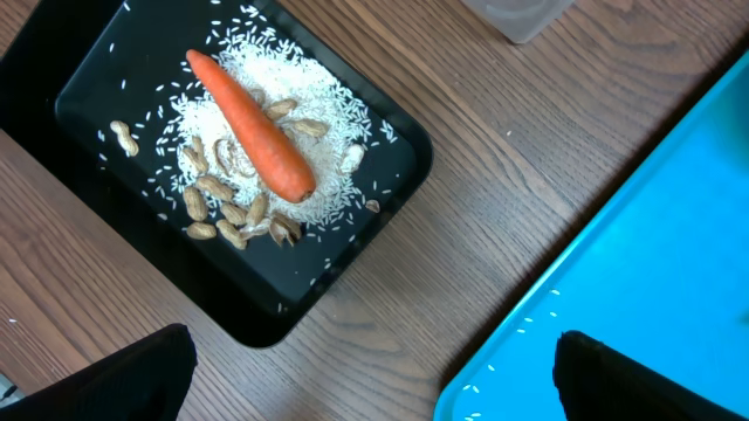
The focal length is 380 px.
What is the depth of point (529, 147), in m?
0.260
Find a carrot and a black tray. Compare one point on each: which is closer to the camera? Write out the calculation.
Carrot: at (284, 171), depth ≈ 23.7 cm
Black tray: at (63, 98), depth ≈ 28.8 cm
Comparison: 23.7 < 28.8
Closer to the camera: carrot
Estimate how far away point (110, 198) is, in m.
0.273
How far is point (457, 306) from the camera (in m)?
0.275
